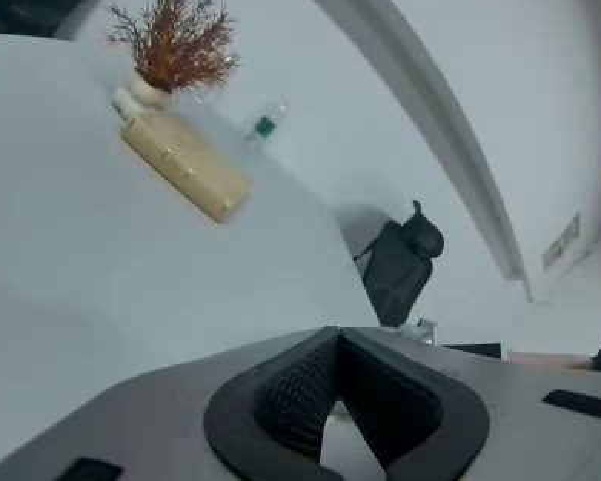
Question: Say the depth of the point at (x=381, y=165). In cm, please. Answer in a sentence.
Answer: The camera is separated from the point at (x=381, y=165) by 96.6 centimetres.

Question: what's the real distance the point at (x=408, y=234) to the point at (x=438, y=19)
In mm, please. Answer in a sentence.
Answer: A string stretched from the point at (x=408, y=234) to the point at (x=438, y=19) would measure 860 millimetres.

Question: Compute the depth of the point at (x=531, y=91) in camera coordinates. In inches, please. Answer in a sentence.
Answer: Along the camera's viewing axis, the point at (x=531, y=91) is 25.5 inches out.

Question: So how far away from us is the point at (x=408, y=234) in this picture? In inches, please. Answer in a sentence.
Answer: The point at (x=408, y=234) appears at a camera distance of 35.8 inches.

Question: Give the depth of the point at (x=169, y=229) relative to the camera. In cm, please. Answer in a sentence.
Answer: The camera is separated from the point at (x=169, y=229) by 28.7 centimetres.

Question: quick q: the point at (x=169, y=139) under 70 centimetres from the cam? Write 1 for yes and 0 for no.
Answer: 1

